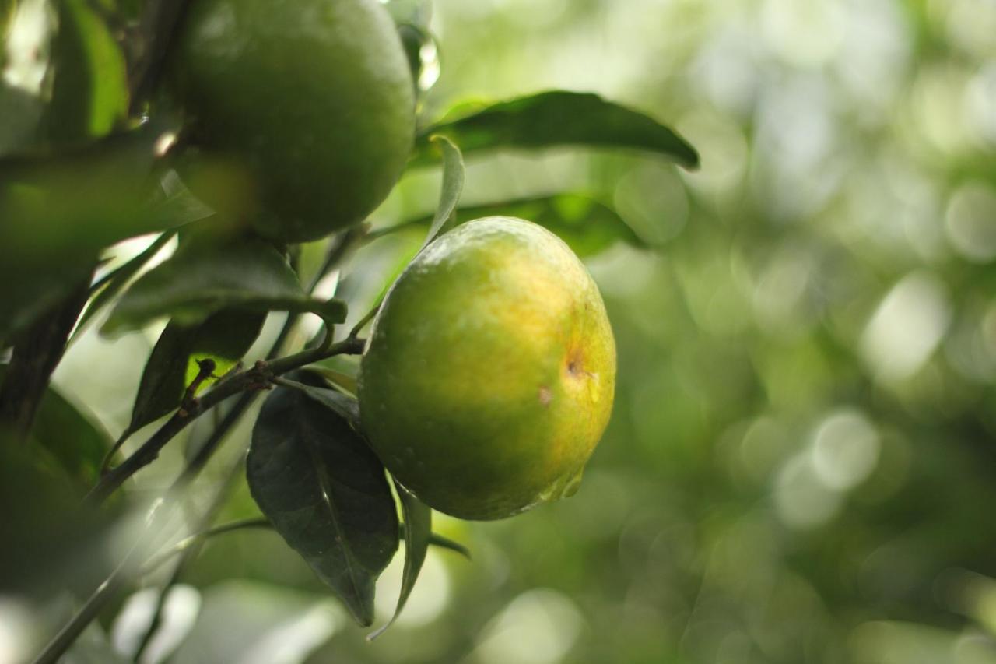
- I want to know how far the dark green leaf at (x=559, y=128) is from the camera. No need to be exact. Say it as you would aloud.
- Fifteen inches.
- Can you tell whether the ripening citrus fruit at (x=488, y=370) is broader than 5 inches?
- Nope.
- Give the depth of the thin twig at (x=209, y=403) relative to the camera. No need to be exact. Say it as you would aloud.
- Twelve inches.
- How far off is the ripening citrus fruit at (x=488, y=370) from whoever took this picture? No need to be exact. Say it as you would aloud.
- Eleven inches.
